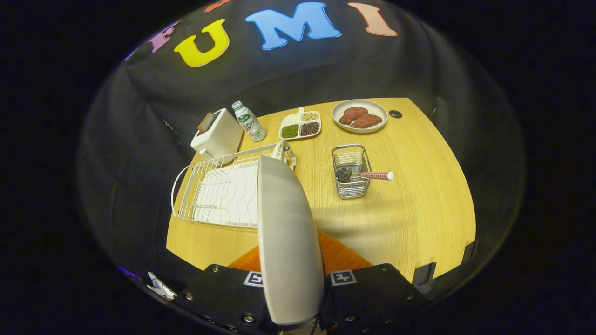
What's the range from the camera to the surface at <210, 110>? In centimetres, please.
65.5 cm

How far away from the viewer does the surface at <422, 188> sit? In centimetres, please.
29.1 cm

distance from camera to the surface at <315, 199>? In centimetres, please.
36.7 cm

